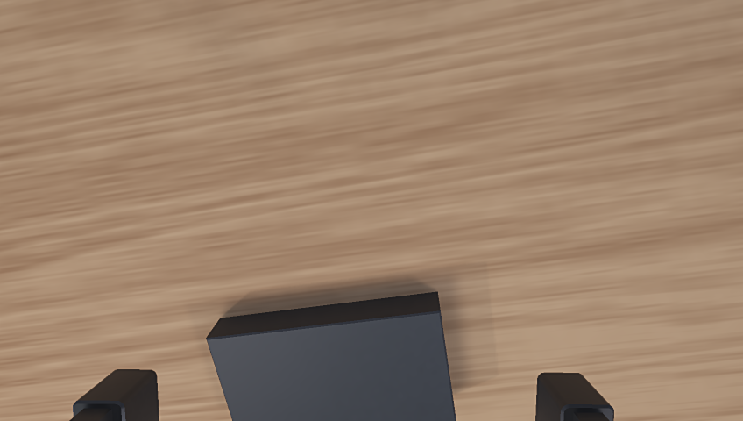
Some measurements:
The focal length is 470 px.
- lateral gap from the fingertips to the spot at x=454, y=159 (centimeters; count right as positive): 4.4
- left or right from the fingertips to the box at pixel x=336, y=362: left
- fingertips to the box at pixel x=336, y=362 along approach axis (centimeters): 12.0
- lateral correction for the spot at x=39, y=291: left
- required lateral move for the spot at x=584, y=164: right
